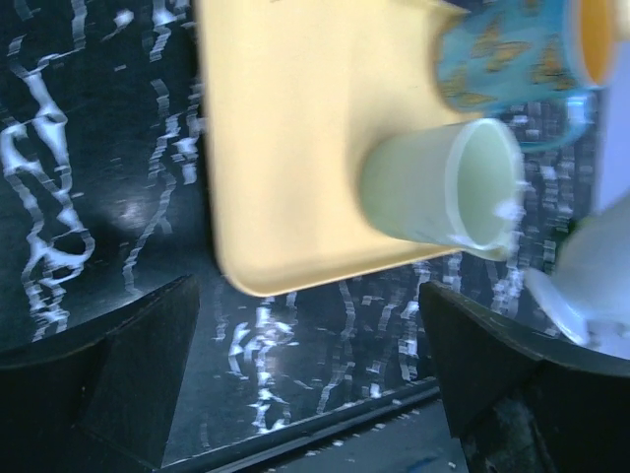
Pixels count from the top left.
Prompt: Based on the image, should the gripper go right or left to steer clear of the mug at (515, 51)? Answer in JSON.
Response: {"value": "left"}

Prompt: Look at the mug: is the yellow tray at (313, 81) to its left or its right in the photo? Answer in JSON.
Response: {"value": "left"}

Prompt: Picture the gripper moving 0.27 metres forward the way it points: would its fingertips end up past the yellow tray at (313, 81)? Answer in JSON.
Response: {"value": true}

